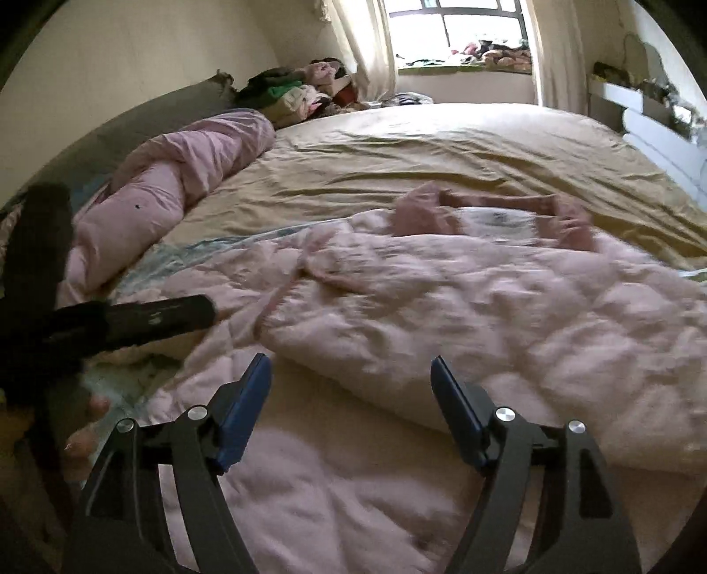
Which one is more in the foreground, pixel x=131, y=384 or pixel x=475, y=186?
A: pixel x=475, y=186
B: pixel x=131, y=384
B

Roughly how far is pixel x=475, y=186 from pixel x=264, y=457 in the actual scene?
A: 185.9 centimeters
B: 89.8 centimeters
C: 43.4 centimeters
C

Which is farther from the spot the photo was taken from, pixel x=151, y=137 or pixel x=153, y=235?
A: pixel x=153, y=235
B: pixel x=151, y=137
B

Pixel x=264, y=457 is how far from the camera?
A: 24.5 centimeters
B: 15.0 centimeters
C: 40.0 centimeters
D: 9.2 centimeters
B

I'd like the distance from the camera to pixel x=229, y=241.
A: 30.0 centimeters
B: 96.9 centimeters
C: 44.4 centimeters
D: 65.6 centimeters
C

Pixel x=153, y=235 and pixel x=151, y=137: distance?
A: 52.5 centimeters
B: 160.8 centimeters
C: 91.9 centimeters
C

